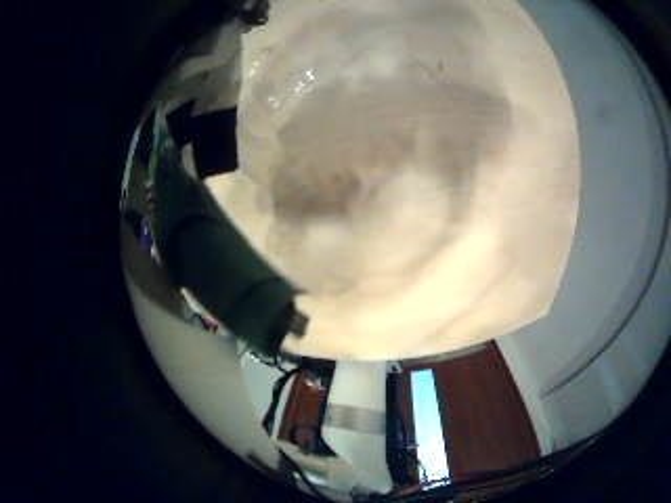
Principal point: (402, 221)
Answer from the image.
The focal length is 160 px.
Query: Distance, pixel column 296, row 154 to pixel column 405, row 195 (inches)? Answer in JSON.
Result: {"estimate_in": 3.6}
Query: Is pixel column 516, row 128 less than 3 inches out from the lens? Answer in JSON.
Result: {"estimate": false}
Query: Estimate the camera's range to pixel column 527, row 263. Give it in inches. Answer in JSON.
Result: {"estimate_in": 5.4}
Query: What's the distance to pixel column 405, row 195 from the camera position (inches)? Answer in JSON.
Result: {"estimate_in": 4.4}
